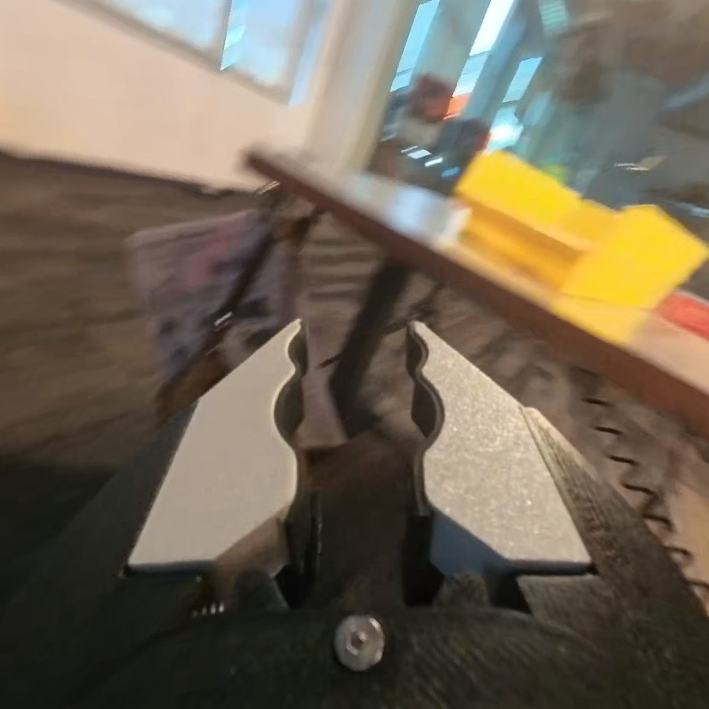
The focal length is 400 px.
(1) How far from the camera would you say point (588, 104) is? Answer in m. Format: JSON
Solution: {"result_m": 3.93}
(2) Which would the camera see as farther away: point (506, 126) or point (45, 97)? Format: JSON
Solution: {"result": "point (506, 126)"}
(3) whats closer to the camera point (600, 559) or point (673, 22)
Format: JSON
Solution: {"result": "point (600, 559)"}
(4) Say the depth of point (555, 286). Answer in m. Format: JSON
Solution: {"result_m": 0.45}
(5) How far away from the viewer does point (136, 115) sit? Answer in m. Format: JSON
Solution: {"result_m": 2.47}
(6) Report the point-to-point distance between point (673, 22) and point (600, 559). Answer in m. Format: JSON
Solution: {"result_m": 5.19}
